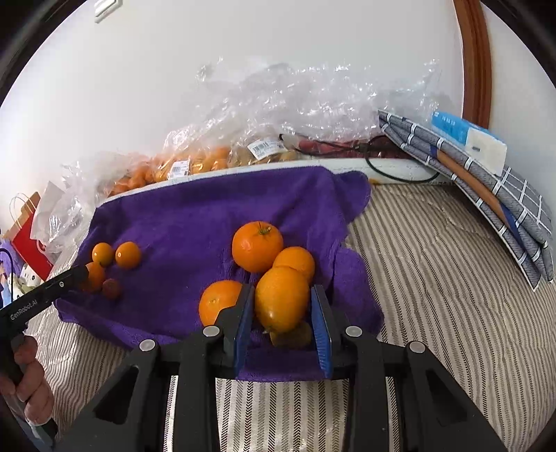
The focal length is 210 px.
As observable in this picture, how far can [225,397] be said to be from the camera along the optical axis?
4.42 inches

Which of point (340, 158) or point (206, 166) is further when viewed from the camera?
point (206, 166)

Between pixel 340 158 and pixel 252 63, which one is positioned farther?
pixel 252 63

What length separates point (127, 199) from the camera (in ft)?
0.910

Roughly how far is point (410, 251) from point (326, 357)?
6.02 inches

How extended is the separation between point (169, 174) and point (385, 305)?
0.382 m

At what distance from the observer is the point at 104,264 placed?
202 mm

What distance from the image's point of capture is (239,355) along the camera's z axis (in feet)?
0.232

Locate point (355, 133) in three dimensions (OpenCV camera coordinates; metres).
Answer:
(0.099, -0.139, 0.255)

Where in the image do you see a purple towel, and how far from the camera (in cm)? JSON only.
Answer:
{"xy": [195, 208], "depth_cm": 26.6}

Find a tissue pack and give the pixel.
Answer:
(469, 135)

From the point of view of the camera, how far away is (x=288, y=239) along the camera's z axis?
7.76 inches

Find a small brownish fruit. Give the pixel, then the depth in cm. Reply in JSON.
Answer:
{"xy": [292, 335], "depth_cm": 11.6}

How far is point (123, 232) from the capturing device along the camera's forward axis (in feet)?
0.865

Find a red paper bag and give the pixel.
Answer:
(31, 243)

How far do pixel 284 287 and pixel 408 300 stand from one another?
0.353ft

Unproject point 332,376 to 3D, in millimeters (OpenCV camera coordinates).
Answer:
(18, 51, 65)

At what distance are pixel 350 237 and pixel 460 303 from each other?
12.5 cm

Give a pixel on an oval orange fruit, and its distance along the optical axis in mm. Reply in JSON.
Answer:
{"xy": [281, 299], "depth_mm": 107}

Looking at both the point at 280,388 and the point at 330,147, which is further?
the point at 330,147

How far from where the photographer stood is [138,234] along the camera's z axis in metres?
0.252

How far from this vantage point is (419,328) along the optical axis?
125 millimetres
